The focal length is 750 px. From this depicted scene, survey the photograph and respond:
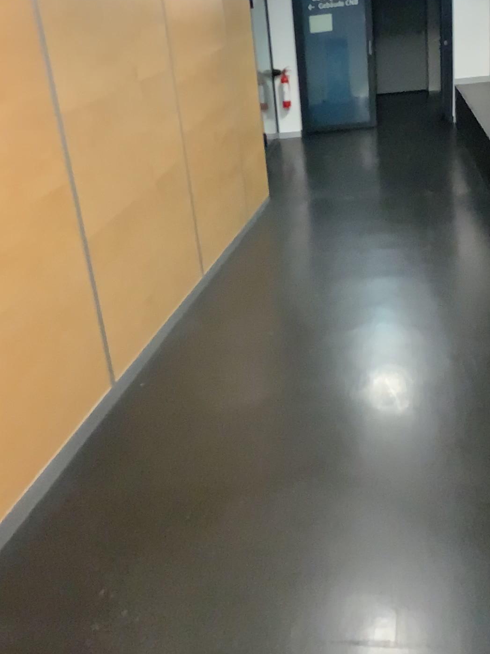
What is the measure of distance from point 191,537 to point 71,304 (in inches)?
40.9

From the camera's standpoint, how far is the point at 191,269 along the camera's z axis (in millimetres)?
4589

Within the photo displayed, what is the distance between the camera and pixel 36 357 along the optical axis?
101 inches

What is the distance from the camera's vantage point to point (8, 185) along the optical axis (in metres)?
2.37

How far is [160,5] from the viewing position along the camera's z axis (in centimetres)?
401

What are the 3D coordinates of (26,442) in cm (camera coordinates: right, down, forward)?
(-71, 37, 250)

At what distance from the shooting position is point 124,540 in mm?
2288

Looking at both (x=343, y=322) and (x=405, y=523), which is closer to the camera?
(x=405, y=523)

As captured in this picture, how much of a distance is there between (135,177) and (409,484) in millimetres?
1978

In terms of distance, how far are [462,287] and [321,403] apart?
157cm

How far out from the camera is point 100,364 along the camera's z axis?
3.15 m

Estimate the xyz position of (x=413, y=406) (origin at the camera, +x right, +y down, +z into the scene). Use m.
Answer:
(0.65, 0.31, 2.92)

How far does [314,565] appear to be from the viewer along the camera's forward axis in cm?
209

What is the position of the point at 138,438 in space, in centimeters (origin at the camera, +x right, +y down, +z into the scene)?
(-40, 42, 291)

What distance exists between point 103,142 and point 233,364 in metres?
1.15

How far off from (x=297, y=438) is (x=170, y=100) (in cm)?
224

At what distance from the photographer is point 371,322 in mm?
3812

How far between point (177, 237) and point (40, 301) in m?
1.77

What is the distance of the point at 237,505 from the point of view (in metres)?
2.41
